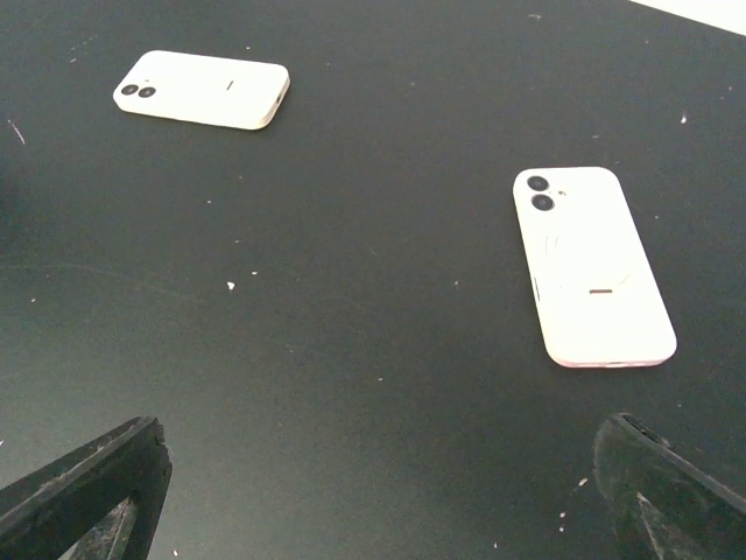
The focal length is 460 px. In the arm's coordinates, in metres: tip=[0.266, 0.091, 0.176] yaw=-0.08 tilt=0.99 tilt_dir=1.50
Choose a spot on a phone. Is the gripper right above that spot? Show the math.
Phone: at (597, 296)
Spot straight below the gripper: (383, 506)
Error right in the image ≈ 0.135 m
Error up in the image ≈ 0.117 m
Image right, in the arm's axes = (cos(yaw), sin(yaw)) = (cos(-0.08), sin(-0.08)) = (0.997, -0.080)
Image up, in the arm's axes = (-sin(yaw), cos(yaw)) = (0.080, 0.997)
Move = error right × image right + error up × image up = 0.135 × (0.997, -0.080) + 0.117 × (0.080, 0.997) = (0.144, 0.106) m
New position = tip + move = (0.266, 0.091) + (0.144, 0.106) = (0.410, 0.197) m
Distance to move = √(0.144² + 0.106²) = 0.179 m
Lined up (within 0.02 m)? 0.179 ≥ 0.02, so no
